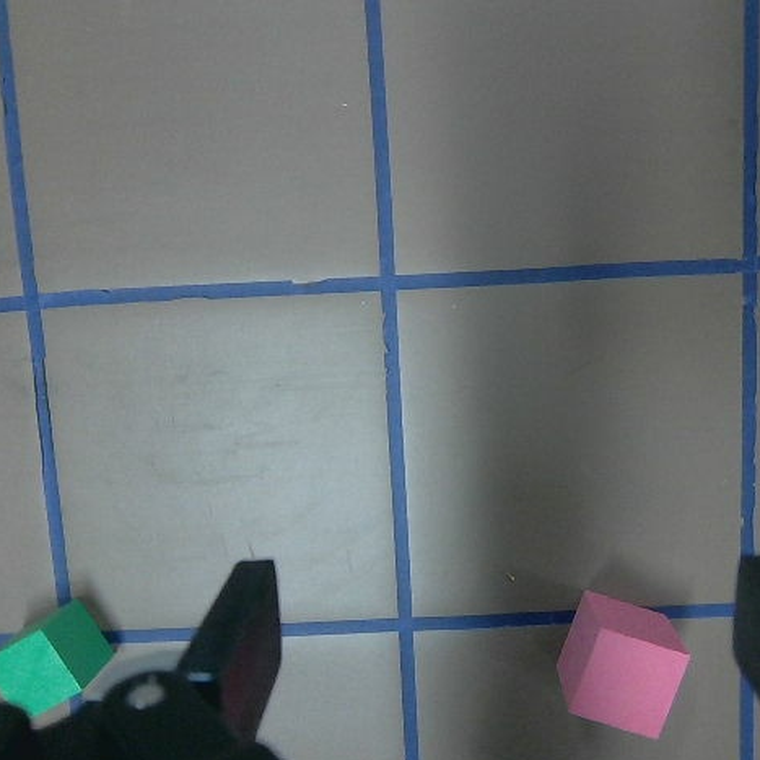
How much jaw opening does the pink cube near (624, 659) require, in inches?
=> 3.0
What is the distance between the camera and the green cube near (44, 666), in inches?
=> 19.4
